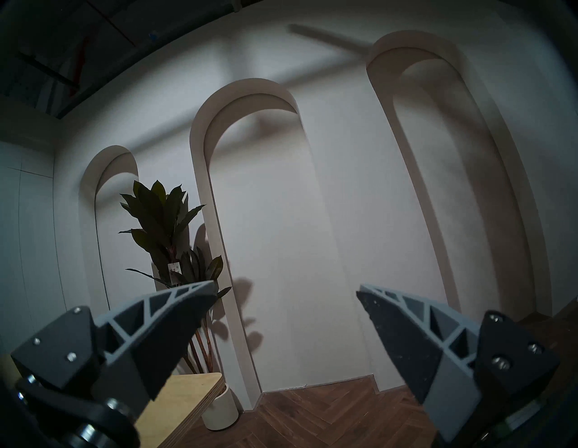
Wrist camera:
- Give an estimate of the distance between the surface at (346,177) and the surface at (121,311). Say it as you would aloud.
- four feet
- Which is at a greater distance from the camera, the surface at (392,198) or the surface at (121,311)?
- the surface at (392,198)
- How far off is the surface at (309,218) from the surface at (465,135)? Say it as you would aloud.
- four feet
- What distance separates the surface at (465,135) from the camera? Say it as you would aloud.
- four feet
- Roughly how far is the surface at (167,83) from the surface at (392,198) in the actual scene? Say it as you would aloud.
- six feet
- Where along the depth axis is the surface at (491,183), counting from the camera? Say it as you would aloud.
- four feet
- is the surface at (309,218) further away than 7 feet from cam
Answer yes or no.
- no
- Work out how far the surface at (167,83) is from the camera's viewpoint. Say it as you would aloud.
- five feet
